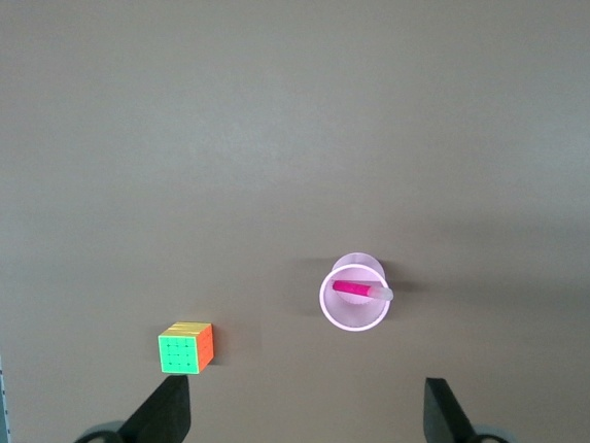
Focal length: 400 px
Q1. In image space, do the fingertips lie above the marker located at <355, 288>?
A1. nope

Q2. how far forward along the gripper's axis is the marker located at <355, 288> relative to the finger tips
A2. approximately 38 cm

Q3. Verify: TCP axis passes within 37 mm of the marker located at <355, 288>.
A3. nope

